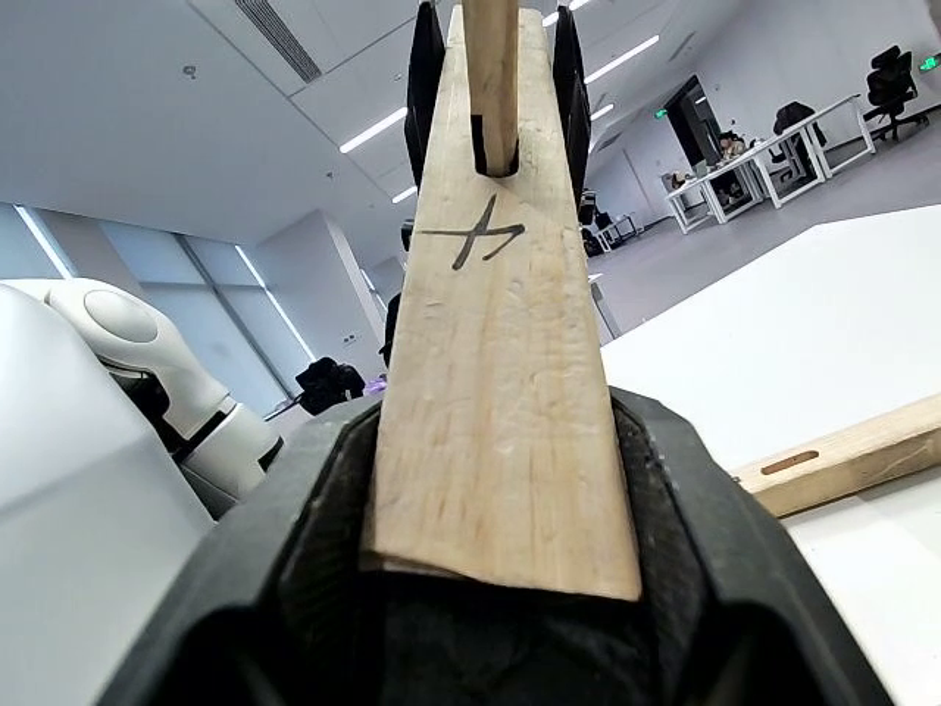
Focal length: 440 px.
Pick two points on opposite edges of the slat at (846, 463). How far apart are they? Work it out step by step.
True size ~ 3.7 cm
Edge pixels: (835, 432), (857, 491)
Apparent size = sqrt((857 - 835)**2 + (491 - 432)**2) = 63 px
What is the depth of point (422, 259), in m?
0.103
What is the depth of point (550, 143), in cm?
12.0
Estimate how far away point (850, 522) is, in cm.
22.6
